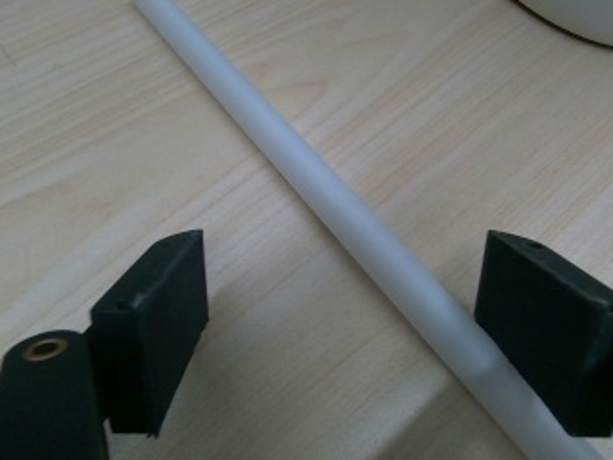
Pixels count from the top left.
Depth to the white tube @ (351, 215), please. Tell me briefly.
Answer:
Around 11.6 cm.
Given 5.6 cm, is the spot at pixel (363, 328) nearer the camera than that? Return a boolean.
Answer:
false
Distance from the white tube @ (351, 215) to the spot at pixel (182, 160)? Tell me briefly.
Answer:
My estimate is 5.7 cm.
